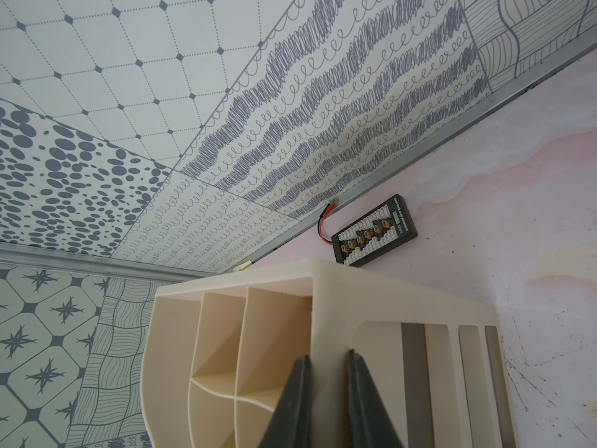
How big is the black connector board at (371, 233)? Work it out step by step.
Real size ≈ 14.2 cm
Opposite edges: (335, 253), (409, 213)
Size in the image = √((409 − 335)² + (253 − 213)²) = 84 px
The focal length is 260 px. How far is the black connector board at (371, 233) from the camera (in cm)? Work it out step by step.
Depth = focal length × real size / size in the image = 260 × 14.2 / 84 = 44.0 cm
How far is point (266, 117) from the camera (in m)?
0.349
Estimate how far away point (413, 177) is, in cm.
40.6
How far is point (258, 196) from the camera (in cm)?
49.3
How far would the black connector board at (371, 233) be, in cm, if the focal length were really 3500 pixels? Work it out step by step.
Depth = focal length × real size / size in the image = 3500 × 14.2 / 84 = 591.7 cm
